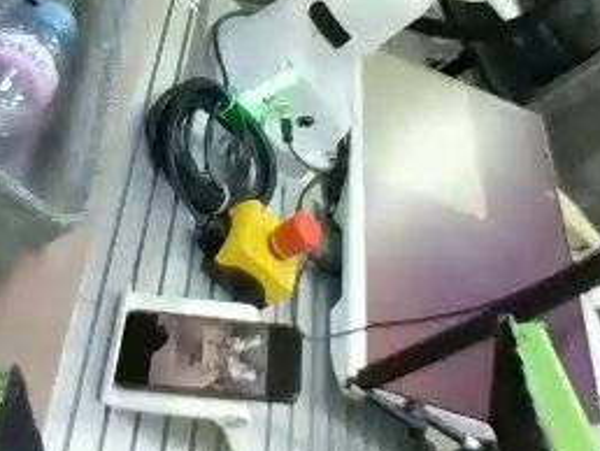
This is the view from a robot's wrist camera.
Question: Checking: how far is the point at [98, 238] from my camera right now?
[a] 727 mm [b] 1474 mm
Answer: [a]

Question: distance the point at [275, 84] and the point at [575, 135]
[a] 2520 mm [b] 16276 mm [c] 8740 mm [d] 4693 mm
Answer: [a]

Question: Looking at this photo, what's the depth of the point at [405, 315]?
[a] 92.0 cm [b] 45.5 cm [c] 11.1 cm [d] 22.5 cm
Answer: [a]

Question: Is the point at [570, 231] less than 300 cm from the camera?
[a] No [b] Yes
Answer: [b]

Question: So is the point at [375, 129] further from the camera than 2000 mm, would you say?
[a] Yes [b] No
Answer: [b]

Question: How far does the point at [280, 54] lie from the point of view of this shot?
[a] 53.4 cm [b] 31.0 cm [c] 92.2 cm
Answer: [c]

